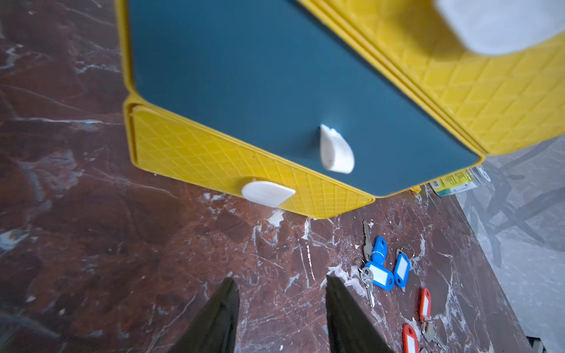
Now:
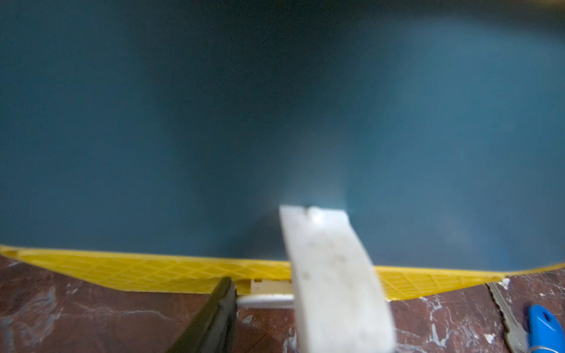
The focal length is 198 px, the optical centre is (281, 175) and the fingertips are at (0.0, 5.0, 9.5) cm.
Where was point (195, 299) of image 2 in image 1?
[196, 190]
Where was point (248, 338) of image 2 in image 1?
[232, 220]
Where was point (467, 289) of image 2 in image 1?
[355, 219]
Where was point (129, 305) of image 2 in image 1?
[144, 181]
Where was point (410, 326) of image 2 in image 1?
[322, 234]
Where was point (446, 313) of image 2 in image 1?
[341, 232]
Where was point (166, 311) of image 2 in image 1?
[174, 193]
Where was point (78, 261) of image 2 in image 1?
[167, 128]
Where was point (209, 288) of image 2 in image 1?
[217, 180]
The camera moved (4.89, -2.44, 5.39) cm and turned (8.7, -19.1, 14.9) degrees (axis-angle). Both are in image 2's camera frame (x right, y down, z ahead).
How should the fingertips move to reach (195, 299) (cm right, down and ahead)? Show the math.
In image 1: (196, 190)
Lens distortion: small
Corrected for the turn = (196, 190) rotated by (-8.7, 19.1, -14.9) degrees = (275, 231)
Disparity in x = 275 - 195 = 80 px
Pixels from centre = 275 - 281 = -6 px
Depth = (focal length * move right - pixels from centre * move ahead) / disparity = (198 * 4.89 - (-6) * 5.39) / 80 = (968.22 - (-32.34)) / 80 = 1000.56 / 80 = 12.5 cm
Right of the camera ≈ -5.4 cm
Down from the camera ≈ 7.4 cm
Offset = (right, down, depth) - fingertips = (-5.4, 7.4, 12.5) - (0.0, 5.0, 9.5) = (-5.4, 2.4, 3.0) cm
If I closed now, would that point be between the fingertips? no
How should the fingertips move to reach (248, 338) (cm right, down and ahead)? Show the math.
In image 1: (232, 220)
Lens distortion: small
Corrected for the turn = (232, 220) rotated by (-8.7, 19.1, -14.9) degrees = (315, 255)
Disparity in y = 255 - 338 = -83 px
Pixels from centre = 255 - 175 = 80 px
Depth = (focal length * move down - pixels from centre * move ahead) / disparity = (198 * (-2.44) - 80 * 5.39) / (-83) = (-483.12 - 431.2) / (-83) = -914.32 / (-83) = 11.0 cm
Right of the camera ≈ -1.8 cm
Down from the camera ≈ 8.5 cm
Offset = (right, down, depth) - fingertips = (-1.8, 8.5, 11.0) - (0.0, 5.0, 9.5) = (-1.8, 3.5, 1.5) cm
If I closed now, would that point be between the fingertips? no
